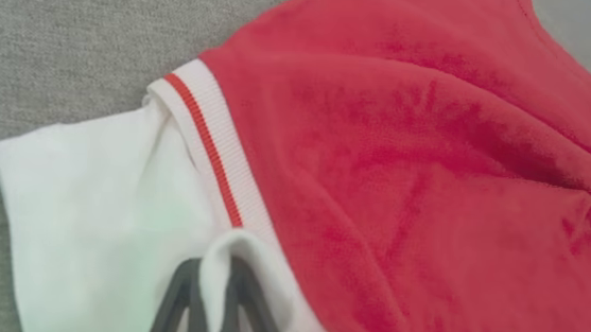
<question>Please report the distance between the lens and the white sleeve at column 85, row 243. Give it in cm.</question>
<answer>12.0 centimetres</answer>
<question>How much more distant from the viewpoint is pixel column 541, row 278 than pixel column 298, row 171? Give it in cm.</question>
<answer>5.0 centimetres</answer>
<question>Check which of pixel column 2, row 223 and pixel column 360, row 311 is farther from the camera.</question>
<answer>pixel column 360, row 311</answer>
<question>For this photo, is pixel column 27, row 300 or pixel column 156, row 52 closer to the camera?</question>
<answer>pixel column 27, row 300</answer>
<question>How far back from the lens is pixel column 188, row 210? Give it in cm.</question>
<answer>13.3 centimetres</answer>
